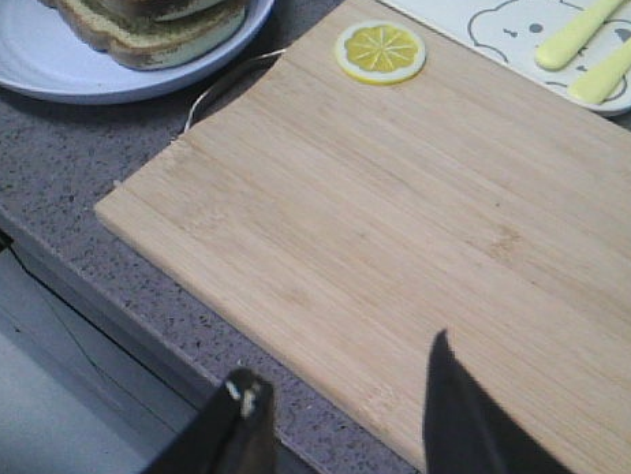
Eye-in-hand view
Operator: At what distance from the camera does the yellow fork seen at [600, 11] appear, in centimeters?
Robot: Approx. 46.5 centimeters
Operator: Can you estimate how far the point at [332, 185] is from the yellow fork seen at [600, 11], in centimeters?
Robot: Approx. 24.5 centimeters
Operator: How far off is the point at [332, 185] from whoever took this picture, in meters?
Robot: Approx. 0.376 meters
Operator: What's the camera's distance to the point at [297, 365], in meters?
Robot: Approx. 0.322 meters
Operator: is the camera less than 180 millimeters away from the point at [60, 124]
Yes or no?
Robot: No
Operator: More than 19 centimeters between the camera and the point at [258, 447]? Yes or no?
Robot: No
